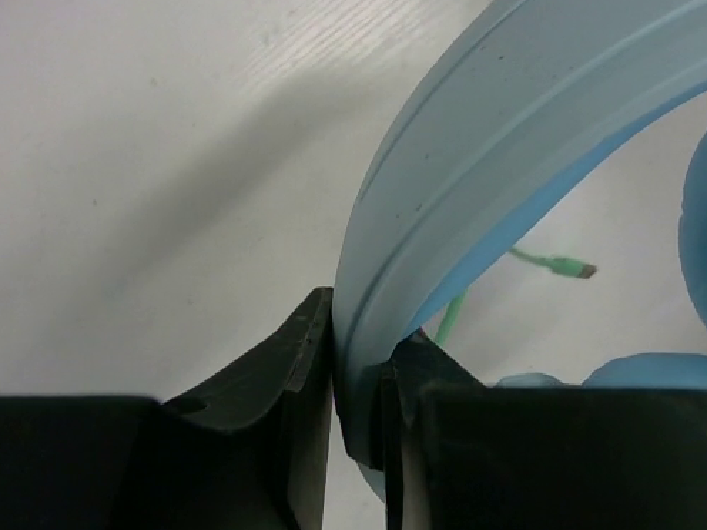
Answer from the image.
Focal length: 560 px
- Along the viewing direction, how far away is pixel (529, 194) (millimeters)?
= 76
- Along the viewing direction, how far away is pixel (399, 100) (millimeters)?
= 338
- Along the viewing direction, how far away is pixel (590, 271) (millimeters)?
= 402
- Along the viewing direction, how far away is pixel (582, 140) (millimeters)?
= 71
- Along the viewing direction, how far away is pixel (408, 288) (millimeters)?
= 90
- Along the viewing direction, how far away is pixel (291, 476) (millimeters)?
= 77
